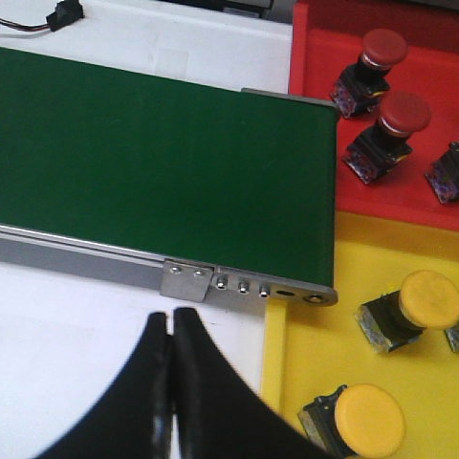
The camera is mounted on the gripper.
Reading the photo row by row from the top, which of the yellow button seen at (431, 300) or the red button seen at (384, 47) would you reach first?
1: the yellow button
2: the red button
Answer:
2
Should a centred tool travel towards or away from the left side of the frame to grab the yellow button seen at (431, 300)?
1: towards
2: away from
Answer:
2
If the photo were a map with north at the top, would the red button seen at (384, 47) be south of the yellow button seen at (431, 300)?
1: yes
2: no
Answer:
2
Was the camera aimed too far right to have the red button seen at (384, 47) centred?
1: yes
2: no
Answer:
2
